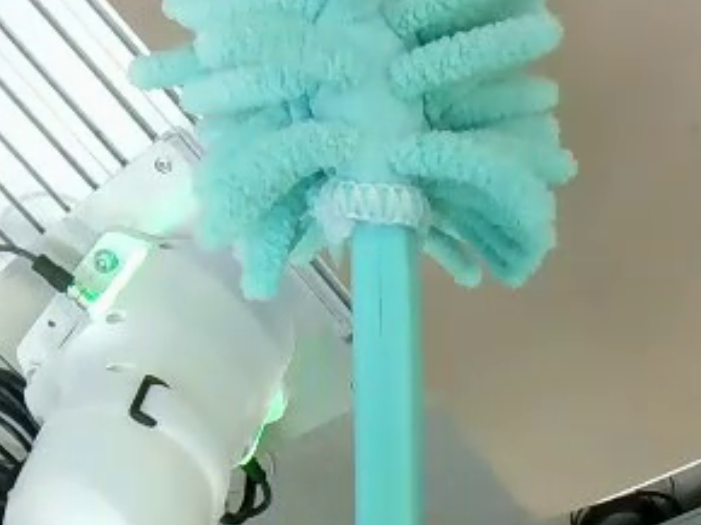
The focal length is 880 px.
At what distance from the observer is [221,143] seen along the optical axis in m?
0.13

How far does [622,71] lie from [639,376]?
165 mm

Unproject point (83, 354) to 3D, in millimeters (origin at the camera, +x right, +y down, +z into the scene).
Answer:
(-159, 53, 500)

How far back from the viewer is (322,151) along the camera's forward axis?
122 mm

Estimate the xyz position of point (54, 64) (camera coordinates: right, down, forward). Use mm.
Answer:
(-191, -133, 537)

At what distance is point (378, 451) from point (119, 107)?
1.549 ft

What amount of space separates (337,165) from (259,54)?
21mm

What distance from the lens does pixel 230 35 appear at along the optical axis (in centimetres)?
12.7

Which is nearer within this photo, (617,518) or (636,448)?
(636,448)

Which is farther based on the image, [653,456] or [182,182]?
[182,182]

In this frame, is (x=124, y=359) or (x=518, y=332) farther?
(x=124, y=359)

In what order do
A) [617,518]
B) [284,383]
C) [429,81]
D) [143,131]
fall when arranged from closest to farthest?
[429,81] → [143,131] → [284,383] → [617,518]

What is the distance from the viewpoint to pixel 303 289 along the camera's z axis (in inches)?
23.46

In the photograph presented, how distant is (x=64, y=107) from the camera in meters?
0.55

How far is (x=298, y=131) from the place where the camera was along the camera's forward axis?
123mm

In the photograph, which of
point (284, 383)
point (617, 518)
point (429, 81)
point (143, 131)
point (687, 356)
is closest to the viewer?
point (429, 81)

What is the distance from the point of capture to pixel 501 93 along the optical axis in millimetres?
129

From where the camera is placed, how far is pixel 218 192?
125mm

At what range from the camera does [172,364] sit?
483mm

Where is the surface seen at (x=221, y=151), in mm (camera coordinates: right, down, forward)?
(-19, -17, 128)

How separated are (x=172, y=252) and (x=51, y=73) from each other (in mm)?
145
